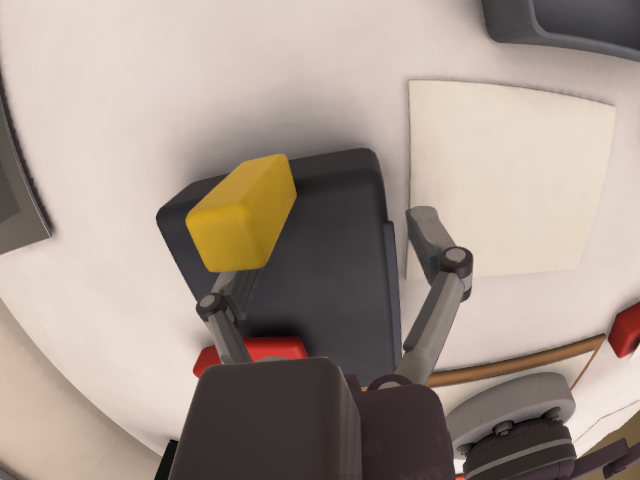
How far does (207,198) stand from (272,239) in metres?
0.022

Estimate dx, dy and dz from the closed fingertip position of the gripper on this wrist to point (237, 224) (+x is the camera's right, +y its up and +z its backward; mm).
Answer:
(-25, 8, 57)

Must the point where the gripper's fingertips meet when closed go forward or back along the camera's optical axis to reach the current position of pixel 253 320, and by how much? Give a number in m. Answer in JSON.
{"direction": "forward", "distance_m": 0.040}

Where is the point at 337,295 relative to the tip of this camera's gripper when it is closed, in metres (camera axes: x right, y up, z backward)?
(0.005, -0.024, -0.022)

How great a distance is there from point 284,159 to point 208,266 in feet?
0.162

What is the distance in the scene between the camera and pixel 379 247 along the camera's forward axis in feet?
0.439

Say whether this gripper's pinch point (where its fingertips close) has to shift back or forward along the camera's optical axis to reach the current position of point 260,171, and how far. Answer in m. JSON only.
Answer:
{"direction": "back", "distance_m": 0.037}

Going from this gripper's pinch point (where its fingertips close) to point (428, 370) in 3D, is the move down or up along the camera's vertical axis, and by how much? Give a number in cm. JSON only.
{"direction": "down", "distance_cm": 2.9}

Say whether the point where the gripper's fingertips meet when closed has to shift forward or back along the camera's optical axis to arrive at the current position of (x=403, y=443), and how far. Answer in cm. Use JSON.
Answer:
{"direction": "back", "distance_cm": 8.8}

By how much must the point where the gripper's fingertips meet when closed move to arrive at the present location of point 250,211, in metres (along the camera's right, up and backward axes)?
(-0.022, 0.012, 0.057)

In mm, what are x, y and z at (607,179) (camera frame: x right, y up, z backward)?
(205, 43, -140)

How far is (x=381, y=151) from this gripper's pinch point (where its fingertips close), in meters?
0.068

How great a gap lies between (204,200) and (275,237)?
2.4 cm

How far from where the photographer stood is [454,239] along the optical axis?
0.586ft

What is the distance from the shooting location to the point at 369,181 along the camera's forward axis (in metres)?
0.119

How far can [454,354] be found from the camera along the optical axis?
0.243 metres

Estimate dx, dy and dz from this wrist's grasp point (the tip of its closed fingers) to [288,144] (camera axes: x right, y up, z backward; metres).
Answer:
(-0.022, 0.058, -0.033)

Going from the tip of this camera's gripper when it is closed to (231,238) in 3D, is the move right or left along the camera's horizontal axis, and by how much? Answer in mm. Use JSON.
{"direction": "left", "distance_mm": 27}

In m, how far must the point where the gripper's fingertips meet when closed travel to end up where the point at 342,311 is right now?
0.044

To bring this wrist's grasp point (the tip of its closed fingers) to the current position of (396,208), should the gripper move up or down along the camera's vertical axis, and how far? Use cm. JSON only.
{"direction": "up", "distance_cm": 2.3}
